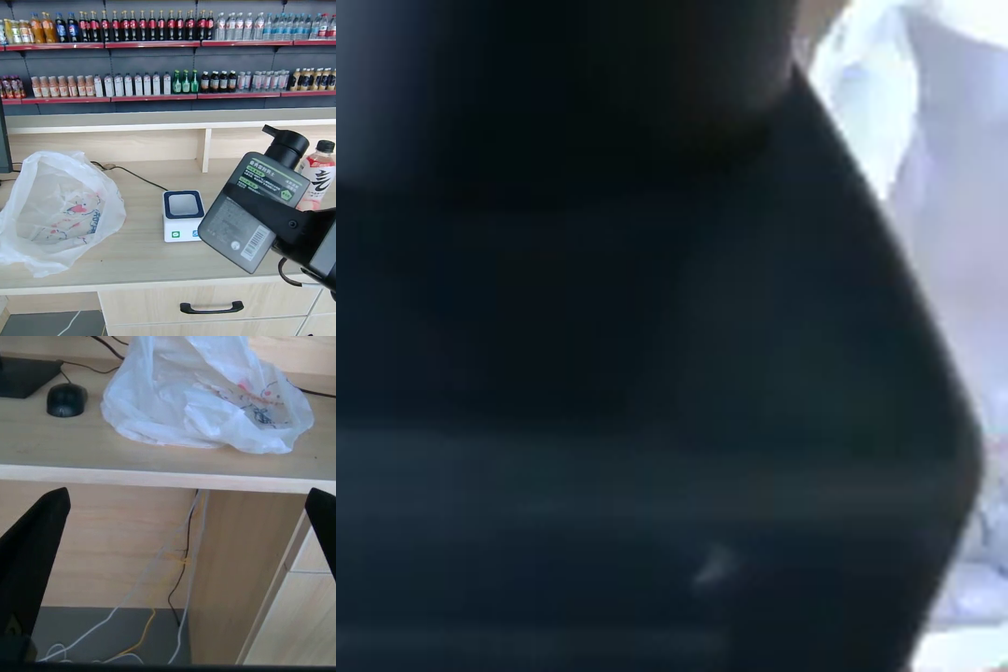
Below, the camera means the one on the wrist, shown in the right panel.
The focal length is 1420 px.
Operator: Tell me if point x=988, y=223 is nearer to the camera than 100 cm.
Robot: yep
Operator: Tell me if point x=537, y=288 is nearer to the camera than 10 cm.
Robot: yep
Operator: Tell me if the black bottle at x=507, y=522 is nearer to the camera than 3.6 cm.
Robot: nope
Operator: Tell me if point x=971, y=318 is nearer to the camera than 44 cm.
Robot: nope
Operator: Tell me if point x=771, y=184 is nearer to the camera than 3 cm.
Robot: nope
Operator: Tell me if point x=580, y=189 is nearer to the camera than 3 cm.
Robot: nope
